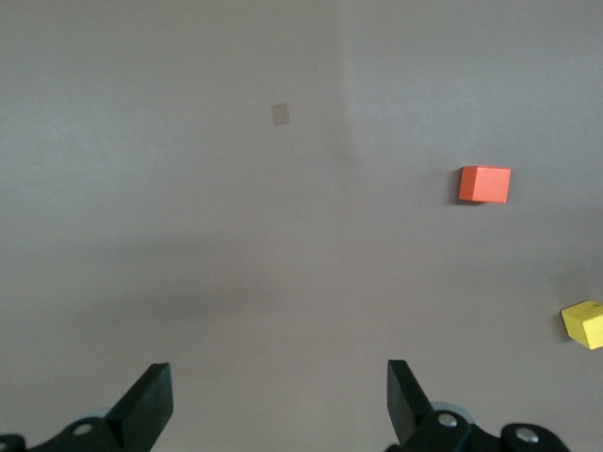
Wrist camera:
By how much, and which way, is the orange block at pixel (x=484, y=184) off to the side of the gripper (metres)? 0.26 metres to the right.
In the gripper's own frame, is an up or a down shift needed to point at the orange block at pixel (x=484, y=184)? Up.
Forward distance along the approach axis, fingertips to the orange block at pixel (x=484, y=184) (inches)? 14 inches.
